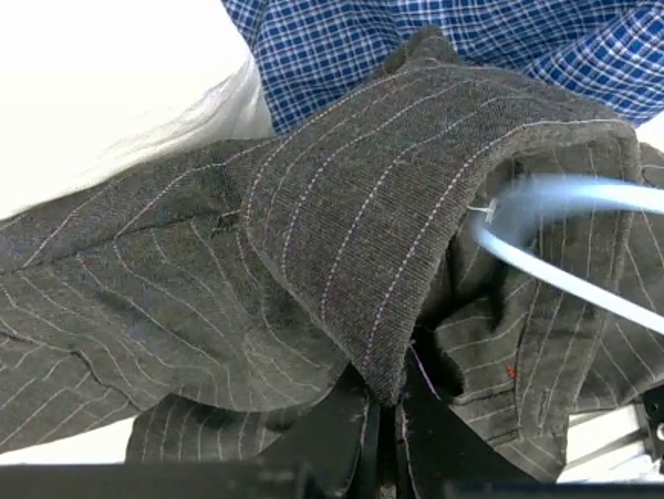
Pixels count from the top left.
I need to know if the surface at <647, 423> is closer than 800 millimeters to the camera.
Yep

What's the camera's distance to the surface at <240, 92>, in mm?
Close to 328 millimeters.

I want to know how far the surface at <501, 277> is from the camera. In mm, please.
The surface at <501, 277> sits about 262 millimeters away.

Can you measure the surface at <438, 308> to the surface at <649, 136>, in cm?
Looks like 32.6 centimeters.

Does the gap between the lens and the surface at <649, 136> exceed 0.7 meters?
Nope

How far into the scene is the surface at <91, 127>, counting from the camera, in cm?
I'd say 31.0 centimeters.

